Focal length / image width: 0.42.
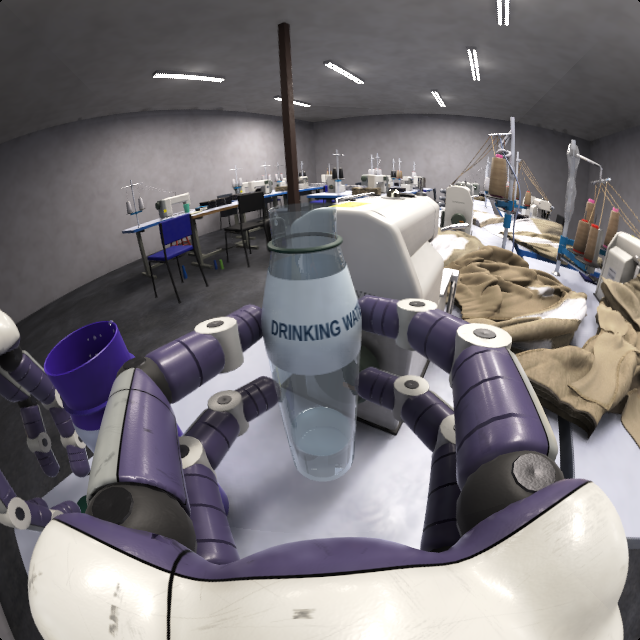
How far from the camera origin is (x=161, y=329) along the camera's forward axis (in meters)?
2.089

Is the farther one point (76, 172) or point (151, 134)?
point (151, 134)

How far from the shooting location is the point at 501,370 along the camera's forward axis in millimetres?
80

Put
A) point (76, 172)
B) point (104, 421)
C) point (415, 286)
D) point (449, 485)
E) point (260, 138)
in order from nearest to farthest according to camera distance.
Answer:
point (104, 421) → point (449, 485) → point (415, 286) → point (76, 172) → point (260, 138)

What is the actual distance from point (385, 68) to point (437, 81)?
109.4 cm

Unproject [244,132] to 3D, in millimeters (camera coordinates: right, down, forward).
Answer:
(-1923, -4775, 5600)

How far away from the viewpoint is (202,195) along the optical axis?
17.411ft

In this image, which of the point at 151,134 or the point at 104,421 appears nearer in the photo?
the point at 104,421

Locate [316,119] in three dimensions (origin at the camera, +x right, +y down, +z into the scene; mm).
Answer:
(-113, -6477, 7132)

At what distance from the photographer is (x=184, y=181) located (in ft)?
15.755

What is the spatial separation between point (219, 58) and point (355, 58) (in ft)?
6.406

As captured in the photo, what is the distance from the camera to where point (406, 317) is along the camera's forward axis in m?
0.154

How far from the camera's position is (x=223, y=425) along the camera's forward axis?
0.512ft

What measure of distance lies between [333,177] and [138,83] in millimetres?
3361

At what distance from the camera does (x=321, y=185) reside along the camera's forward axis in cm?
597.2

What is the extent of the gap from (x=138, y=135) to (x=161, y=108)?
2.421 ft

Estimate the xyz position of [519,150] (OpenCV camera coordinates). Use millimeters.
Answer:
(5271, -4479, 4816)

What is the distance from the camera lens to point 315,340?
150 millimetres

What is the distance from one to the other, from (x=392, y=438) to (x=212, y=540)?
0.292m

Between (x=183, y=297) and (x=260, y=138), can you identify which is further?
(x=260, y=138)

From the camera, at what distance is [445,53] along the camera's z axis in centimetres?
211.2

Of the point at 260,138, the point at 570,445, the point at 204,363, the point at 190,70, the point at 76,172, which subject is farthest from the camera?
the point at 260,138

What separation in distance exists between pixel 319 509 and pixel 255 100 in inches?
266.61
